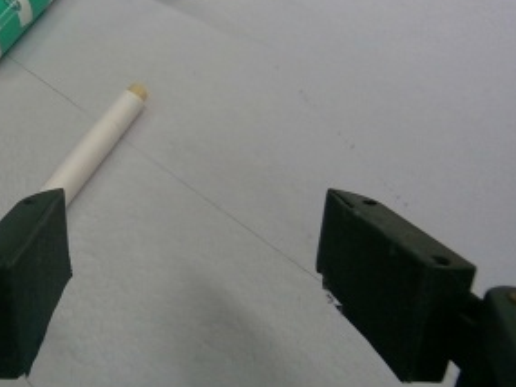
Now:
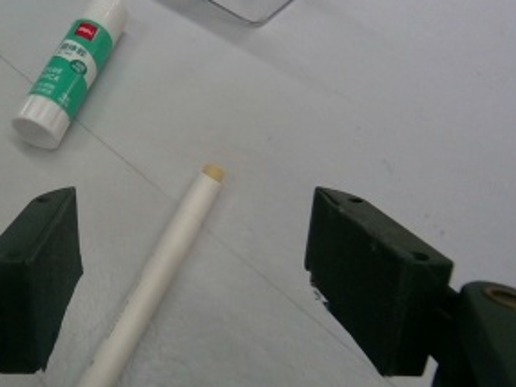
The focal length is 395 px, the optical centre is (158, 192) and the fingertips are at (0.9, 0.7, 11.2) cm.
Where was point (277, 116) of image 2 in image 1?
[203, 57]
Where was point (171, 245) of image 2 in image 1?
[87, 145]
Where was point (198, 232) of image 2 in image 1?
[117, 142]
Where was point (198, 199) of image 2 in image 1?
[120, 109]
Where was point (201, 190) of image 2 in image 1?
[124, 102]
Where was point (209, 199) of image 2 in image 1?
[131, 113]
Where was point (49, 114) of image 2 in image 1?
out of view
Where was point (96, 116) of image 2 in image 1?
[29, 55]
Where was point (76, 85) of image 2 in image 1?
[10, 20]
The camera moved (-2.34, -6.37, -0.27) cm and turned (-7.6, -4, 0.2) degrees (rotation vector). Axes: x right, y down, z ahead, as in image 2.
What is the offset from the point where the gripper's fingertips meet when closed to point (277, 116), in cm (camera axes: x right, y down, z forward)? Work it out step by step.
Match in image 1: (203, 57)
Lens distortion: small
With the camera's turn undone = (203, 57) rotated by (7.6, 4, -0.2) degrees = (234, -7)
Disparity in y = -7 - 116 = -123 px
Pixels from centre = -7 - 192 = -199 px
Depth = (focal length * move down - pixels from centre * move ahead) / disparity = (395 * (-6.37) - (-199) * (-0.27)) / (-123) = (-2516.15 - 53.73) / (-123) = -2569.88 / (-123) = 20.9 cm
Right of the camera = (x - centre x) * depth / focal length = (277 - 158) * 20.9 / 395 = 6.3 cm
Down from the camera = (y - centre y) * depth / focal length = (116 - 192) * 20.9 / 395 = -4.0 cm
Offset = (right, down, depth) - fingertips = (6.3, -4.0, 20.9) - (0.9, 0.7, 11.2) = (5.4, -4.7, 9.7) cm
If I closed now, would that point be between the fingertips? no
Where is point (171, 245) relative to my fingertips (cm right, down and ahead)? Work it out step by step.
Match in image 1: (87, 145)
Lens distortion: small
With the camera's turn undone = (87, 145) rotated by (7.6, 4, -0.2) degrees = (114, 92)
Disparity in y = 92 - 245 = -153 px
Pixels from centre = 92 - 192 = -100 px
Depth = (focal length * move down - pixels from centre * move ahead) / disparity = (395 * (-6.37) - (-100) * (-0.27)) / (-153) = (-2516.15 - 27) / (-153) = -2543.15 / (-153) = 16.6 cm
Right of the camera = (x - centre x) * depth / focal length = (171 - 158) * 16.6 / 395 = 0.5 cm
Down from the camera = (y - centre y) * depth / focal length = (245 - 192) * 16.6 / 395 = 2.2 cm
Offset = (right, down, depth) - fingertips = (0.5, 2.2, 16.6) - (0.9, 0.7, 11.2) = (-0.4, 1.5, 5.4) cm
If I closed now, would that point be between the fingertips? no
